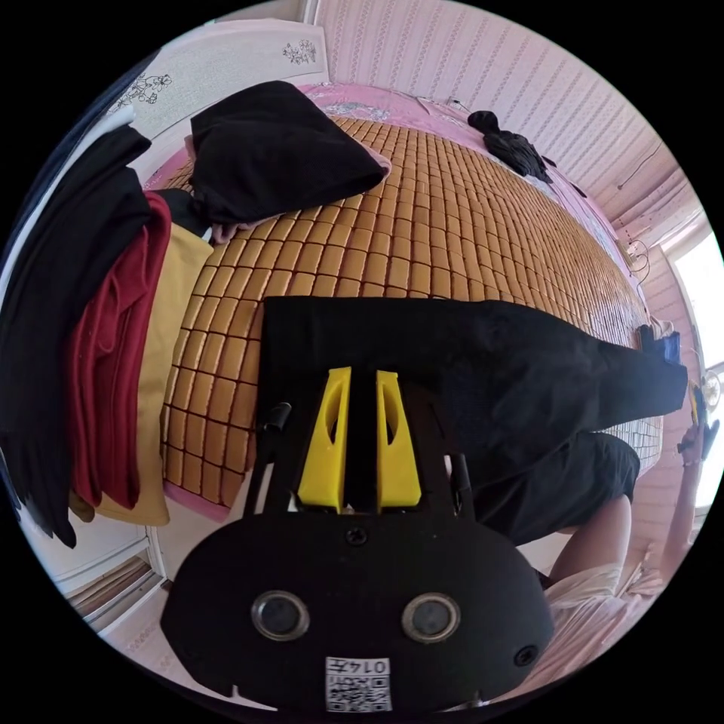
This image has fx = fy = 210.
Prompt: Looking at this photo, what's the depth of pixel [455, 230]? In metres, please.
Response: approx. 0.270 m

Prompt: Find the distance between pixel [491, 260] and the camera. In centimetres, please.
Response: approx. 26.9 cm

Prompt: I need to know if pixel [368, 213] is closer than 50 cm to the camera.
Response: yes

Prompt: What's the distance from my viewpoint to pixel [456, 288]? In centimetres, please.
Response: approx. 24.0 cm

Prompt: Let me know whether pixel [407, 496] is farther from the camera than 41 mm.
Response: yes

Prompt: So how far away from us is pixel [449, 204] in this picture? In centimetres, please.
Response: approx. 28.4 cm

